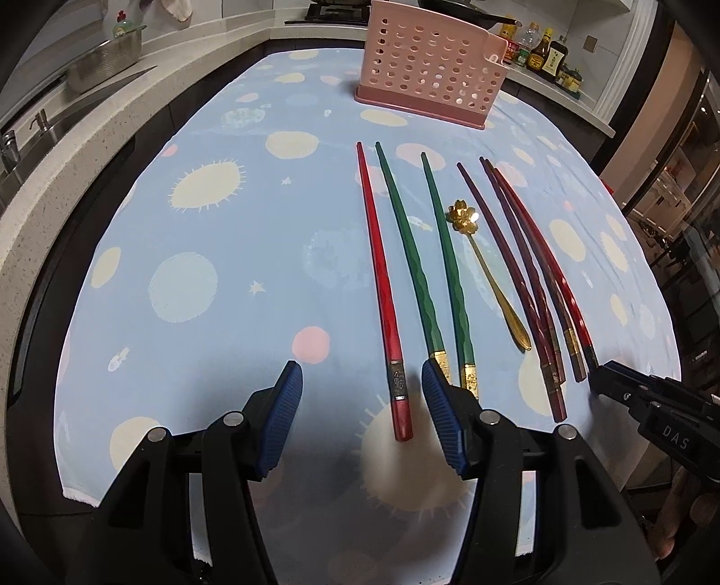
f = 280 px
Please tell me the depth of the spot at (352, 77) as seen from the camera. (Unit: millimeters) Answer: about 340 millimeters
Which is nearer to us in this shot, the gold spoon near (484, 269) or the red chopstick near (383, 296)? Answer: the red chopstick
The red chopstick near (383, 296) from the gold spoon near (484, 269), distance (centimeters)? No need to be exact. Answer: about 8 centimeters
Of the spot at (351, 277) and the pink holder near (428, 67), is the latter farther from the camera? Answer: yep
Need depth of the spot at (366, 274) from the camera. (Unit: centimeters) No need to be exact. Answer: about 16 centimeters
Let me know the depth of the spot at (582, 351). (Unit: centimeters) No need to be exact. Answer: about 16 centimeters
